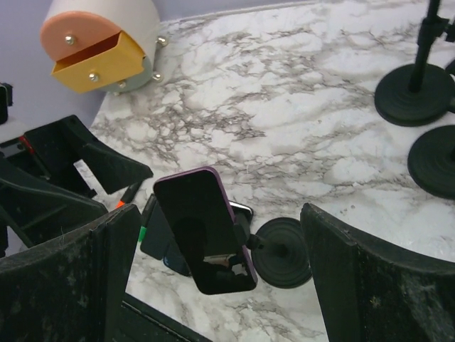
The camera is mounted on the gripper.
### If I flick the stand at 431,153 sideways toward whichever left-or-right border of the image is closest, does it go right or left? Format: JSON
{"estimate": "right"}

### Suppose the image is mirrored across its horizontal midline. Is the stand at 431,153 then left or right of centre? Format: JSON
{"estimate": "right"}

